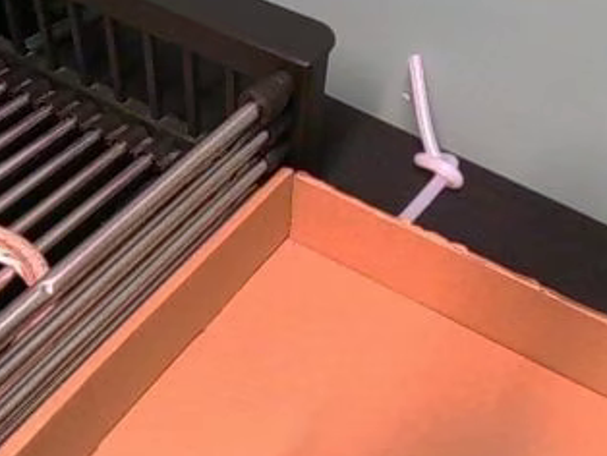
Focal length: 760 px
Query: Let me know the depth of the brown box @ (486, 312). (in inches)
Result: Depth: 12.1 in.
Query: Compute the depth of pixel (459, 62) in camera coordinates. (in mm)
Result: The camera is 377 mm from pixel (459, 62).
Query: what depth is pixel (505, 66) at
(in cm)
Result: It's about 36.2 cm away.
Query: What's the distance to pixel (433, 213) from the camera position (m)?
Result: 0.368 m from the camera.
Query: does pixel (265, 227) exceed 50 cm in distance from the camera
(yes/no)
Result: No.
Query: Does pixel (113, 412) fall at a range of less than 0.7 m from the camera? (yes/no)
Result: Yes.
